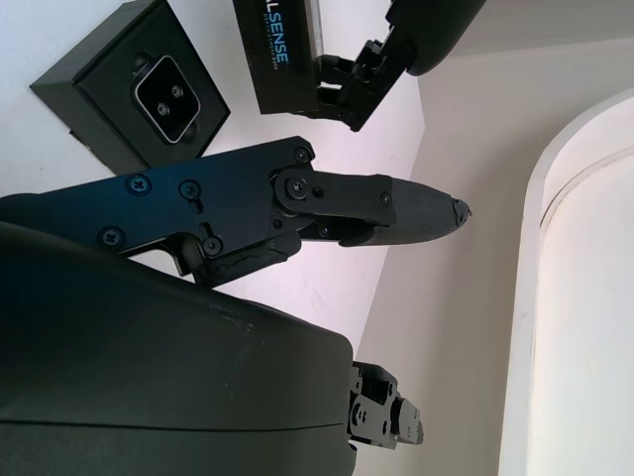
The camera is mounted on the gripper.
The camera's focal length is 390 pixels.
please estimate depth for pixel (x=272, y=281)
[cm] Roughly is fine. roughly 46 cm
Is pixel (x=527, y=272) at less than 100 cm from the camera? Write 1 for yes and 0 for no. 1
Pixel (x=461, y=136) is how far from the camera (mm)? roughly 1018 mm
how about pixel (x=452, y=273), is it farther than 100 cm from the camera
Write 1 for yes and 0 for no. 0
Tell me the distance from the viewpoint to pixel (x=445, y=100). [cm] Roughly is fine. roughly 110 cm
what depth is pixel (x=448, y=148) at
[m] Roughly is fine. roughly 1.01 m
